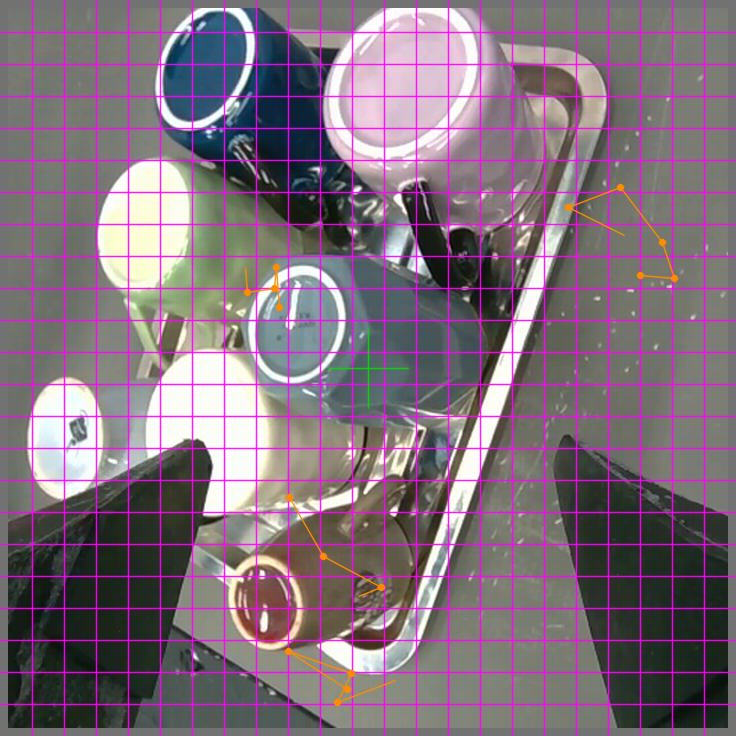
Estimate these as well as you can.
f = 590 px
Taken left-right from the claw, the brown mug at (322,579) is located 0.03 m left.
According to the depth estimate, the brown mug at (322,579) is 0.27 m from the camera.
